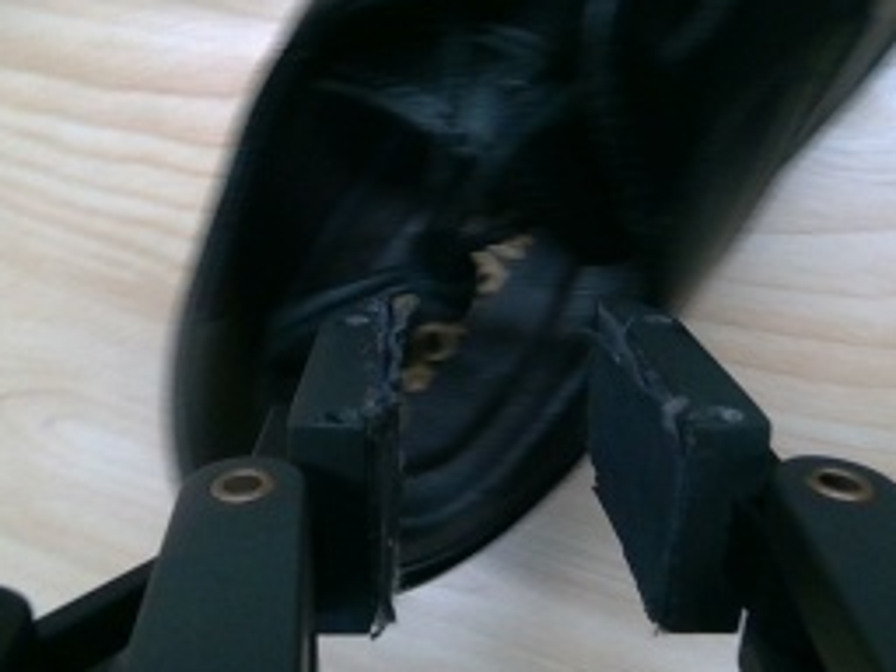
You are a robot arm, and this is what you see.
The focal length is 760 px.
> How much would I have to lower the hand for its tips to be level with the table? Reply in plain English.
The tips are 97 millimetres up.
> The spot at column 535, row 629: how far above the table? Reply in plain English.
It's 0 millimetres up.
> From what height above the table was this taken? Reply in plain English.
It's 206 millimetres up.
